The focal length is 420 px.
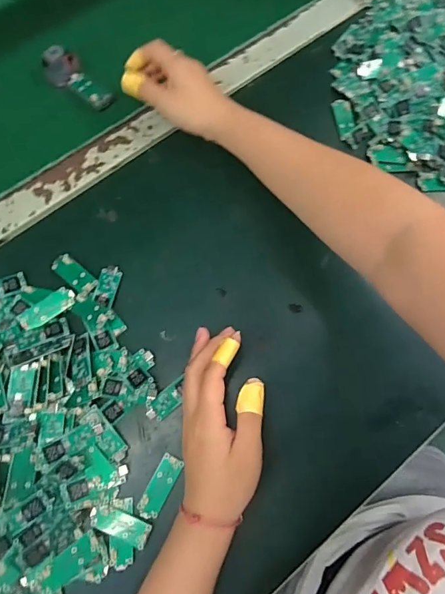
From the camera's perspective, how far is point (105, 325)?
393mm

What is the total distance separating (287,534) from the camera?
0.349 m

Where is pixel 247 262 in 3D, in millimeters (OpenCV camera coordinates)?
(25, -35, 413)

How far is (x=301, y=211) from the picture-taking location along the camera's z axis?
373 millimetres

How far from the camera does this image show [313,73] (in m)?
0.477

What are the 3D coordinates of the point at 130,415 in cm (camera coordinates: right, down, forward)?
(-8.1, 10.5, 37.4)

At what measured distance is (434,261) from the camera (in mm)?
269

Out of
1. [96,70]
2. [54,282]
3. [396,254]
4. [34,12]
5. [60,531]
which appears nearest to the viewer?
[396,254]

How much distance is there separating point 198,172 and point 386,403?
0.293 metres

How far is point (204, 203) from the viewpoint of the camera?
431 millimetres

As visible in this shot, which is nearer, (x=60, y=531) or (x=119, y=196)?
(x=60, y=531)

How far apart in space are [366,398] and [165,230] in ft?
0.832

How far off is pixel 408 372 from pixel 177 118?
1.075ft

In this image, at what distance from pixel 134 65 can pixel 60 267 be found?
224 mm

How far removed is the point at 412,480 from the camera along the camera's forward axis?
47.5 centimetres

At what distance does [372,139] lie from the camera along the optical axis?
0.440m

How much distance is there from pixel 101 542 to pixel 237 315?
8.58 inches

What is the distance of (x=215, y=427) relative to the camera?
31.2 cm

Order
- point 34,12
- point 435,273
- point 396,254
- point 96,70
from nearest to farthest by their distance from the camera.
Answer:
point 435,273, point 396,254, point 34,12, point 96,70

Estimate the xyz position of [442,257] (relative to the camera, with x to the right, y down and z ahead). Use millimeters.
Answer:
(143, -26, 263)

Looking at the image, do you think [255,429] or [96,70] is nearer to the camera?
[255,429]

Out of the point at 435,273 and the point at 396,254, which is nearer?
the point at 435,273

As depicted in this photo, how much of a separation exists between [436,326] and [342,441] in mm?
154
